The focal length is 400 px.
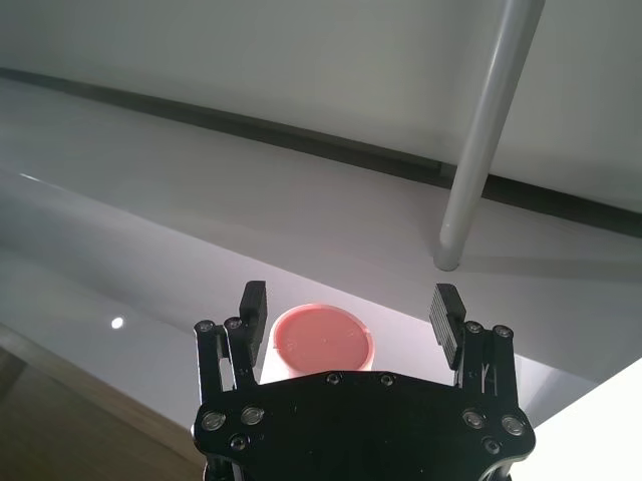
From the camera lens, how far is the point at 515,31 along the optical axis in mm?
460

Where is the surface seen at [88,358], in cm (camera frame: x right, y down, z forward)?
(-75.6, 36.6, 126.2)

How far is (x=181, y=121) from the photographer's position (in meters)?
1.182

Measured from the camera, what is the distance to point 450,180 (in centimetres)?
95.6

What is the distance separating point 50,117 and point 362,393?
146.1cm

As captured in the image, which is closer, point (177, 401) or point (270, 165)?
point (270, 165)

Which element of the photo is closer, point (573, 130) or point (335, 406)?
point (335, 406)

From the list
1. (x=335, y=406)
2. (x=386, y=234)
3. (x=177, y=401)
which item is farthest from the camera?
(x=177, y=401)

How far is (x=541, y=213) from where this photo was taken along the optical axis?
33.71 inches

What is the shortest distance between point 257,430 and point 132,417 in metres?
1.274

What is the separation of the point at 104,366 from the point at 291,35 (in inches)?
43.90

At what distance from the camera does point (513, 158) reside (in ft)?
2.598

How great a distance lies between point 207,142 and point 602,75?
895mm

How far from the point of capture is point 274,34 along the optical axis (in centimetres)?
83.4

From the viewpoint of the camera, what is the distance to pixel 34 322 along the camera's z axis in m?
1.355

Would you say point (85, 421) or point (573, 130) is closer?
point (573, 130)

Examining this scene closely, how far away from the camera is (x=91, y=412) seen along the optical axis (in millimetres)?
1189

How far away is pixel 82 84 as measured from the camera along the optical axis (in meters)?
1.262

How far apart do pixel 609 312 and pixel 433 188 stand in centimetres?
42.6

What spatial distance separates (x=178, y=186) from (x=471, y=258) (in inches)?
26.84

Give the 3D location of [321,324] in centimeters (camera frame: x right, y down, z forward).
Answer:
(-0.1, 3.9, 19.7)

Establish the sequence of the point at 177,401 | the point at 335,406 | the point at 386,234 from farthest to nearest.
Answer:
the point at 177,401 → the point at 386,234 → the point at 335,406

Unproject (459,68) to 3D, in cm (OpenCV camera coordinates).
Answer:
(24.9, -32.2, 71.6)
